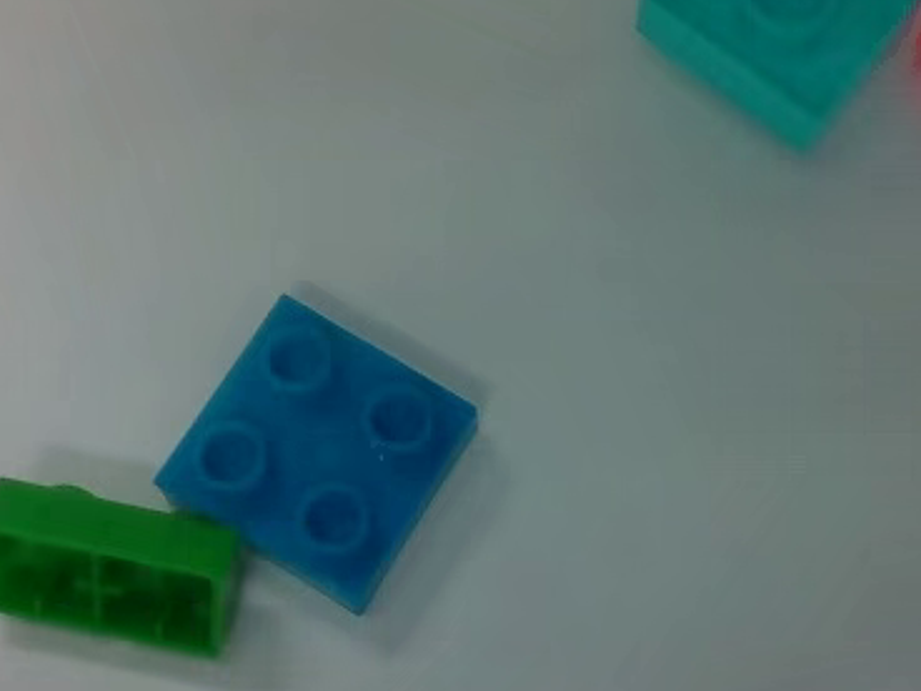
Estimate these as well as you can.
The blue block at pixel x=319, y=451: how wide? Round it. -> I'd say 3 cm.
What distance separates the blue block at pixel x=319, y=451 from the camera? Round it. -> It's 20 cm away.
